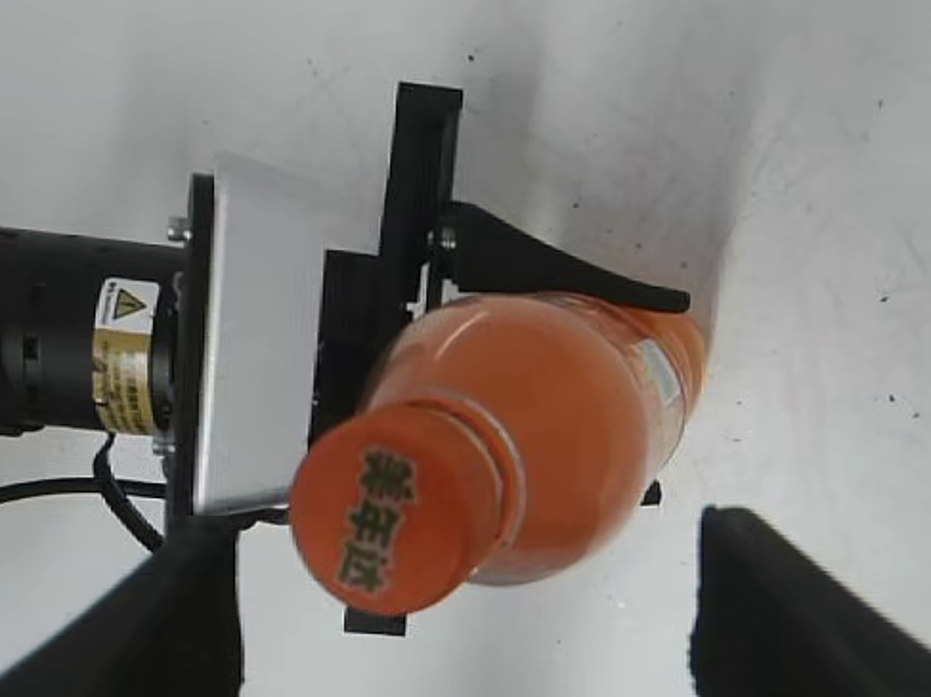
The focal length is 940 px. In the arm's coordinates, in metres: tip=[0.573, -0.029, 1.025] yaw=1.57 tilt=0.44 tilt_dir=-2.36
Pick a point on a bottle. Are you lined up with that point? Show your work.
Bottle: pixel (519, 422)
Where the gripper would land: (503, 548)
Offset right in the image ≈ -0.004 m
Offset up in the image ≈ 0.015 m
Image right, in the arm's axes = (cos(yaw), sin(yaw)) = (cos(1.57), sin(1.57)) = (0.001, 1.000)
Image up, in the arm's axes = (-sin(yaw), cos(yaw)) = (-1.000, 0.001)
Move = offset right · image right + offset up · image up = -0.004 · (0.001, 1.000) + 0.015 · (-1.000, 0.001) = (-0.015, -0.004) m
Goal = tip + move = (0.573, -0.029) + (-0.015, -0.004) = (0.558, -0.033) m
Length of the move = √((-0.015)² + (-0.004)²) = 0.016 m
Lined up (within 0.02 m)? 0.016 < 0.02, so yes
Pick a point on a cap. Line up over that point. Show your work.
Cap: pixel (400, 489)
Where the gripper would land: (503, 548)
Offset right in the image ≈ -0.013 m
Offset up in the image ≈ 0.010 m
Image right, in the arm's axes = (cos(yaw), sin(yaw)) = (cos(1.57), sin(1.57)) = (0.001, 1.000)
Image up, in the arm's axes = (-sin(yaw), cos(yaw)) = (-1.000, 0.001)
Move = offset right · image right + offset up · image up = -0.013 · (0.001, 1.000) + 0.010 · (-1.000, 0.001) = (-0.010, -0.013) m
Goal = tip + move = (0.573, -0.029) + (-0.010, -0.013) = (0.563, -0.042) m
Length of the move = √((-0.010)² + (-0.013)²) = 0.016 m
Lined up before moving (within 0.02 m)? 0.016 < 0.02, so yes
